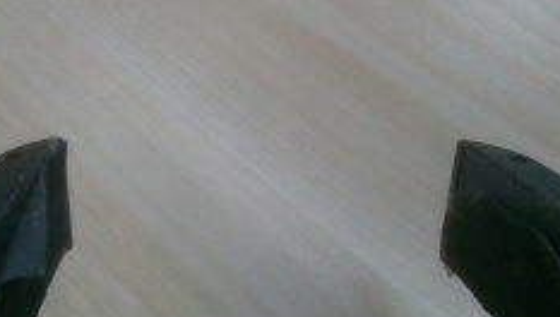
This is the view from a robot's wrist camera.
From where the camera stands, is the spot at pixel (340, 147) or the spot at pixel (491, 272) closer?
I'd say the spot at pixel (491, 272).
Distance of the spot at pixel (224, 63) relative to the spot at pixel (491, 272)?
Roughly 0.102m.
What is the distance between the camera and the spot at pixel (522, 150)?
Somewhere near 0.158m.
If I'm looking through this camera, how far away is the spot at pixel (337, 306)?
It's 0.135m away.
